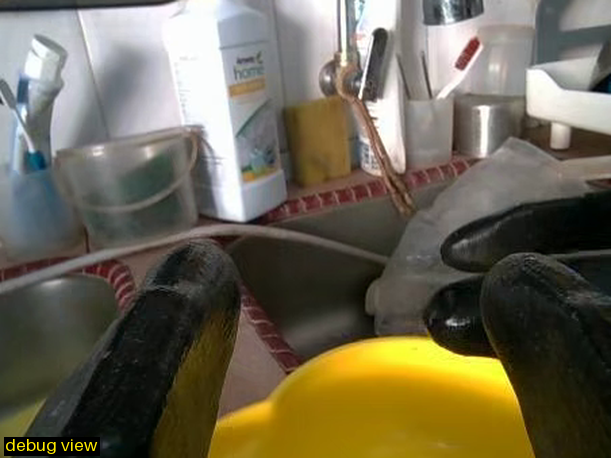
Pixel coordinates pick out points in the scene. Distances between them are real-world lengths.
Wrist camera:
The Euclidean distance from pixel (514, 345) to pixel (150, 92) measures 52 cm.
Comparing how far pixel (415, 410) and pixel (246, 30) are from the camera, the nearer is pixel (415, 410).
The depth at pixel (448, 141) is 64 cm.
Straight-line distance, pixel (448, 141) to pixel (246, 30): 28 cm.
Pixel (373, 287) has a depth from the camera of 58 cm.
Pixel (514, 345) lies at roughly 9 cm from the camera.
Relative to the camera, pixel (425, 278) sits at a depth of 53 cm.
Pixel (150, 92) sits 55 cm from the camera.
